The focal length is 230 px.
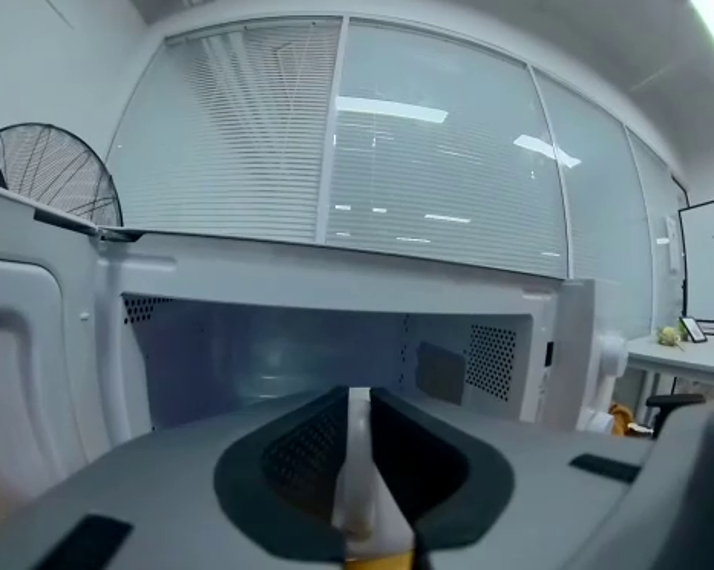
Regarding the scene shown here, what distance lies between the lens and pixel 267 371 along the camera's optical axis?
356mm

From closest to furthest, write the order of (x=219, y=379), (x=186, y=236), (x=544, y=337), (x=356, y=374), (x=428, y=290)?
(x=186, y=236) → (x=428, y=290) → (x=544, y=337) → (x=219, y=379) → (x=356, y=374)

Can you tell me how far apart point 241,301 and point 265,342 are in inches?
11.12

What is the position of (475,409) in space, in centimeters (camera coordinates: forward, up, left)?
(20.9, -13.0, -12.3)

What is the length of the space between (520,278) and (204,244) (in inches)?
8.21

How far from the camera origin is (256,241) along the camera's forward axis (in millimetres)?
110

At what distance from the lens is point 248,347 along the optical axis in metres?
0.35

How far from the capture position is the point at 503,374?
0.18 meters

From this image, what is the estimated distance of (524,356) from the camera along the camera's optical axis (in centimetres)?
16.5

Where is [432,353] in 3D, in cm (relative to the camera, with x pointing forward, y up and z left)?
(30.0, -9.3, -10.3)

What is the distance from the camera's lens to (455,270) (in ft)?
0.46

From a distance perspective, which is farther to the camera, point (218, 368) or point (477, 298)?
point (218, 368)

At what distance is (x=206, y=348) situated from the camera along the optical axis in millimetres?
262

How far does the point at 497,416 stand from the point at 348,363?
0.25m

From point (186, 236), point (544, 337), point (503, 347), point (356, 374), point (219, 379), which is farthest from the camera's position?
point (356, 374)

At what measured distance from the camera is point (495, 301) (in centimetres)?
14.9

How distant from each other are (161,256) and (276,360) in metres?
0.30

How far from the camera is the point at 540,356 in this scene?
0.537 ft

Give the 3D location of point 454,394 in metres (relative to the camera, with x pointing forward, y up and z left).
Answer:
(0.246, -0.129, -0.113)

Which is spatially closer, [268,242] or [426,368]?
[268,242]

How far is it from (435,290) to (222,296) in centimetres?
11.8

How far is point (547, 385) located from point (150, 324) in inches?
12.46

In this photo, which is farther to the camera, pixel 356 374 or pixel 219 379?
pixel 356 374
